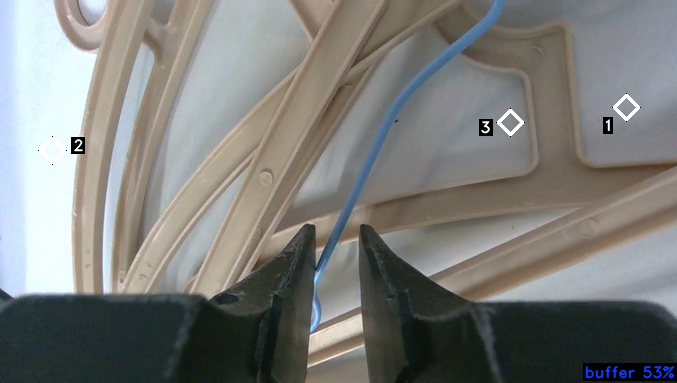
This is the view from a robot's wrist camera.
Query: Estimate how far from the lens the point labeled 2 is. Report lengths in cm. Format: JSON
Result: {"estimate_cm": 25.4}
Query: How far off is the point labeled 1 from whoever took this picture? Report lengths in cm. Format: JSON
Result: {"estimate_cm": 11.8}
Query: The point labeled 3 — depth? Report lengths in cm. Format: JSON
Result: {"estimate_cm": 13.2}
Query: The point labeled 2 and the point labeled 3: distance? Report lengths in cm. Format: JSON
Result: {"estimate_cm": 30.7}
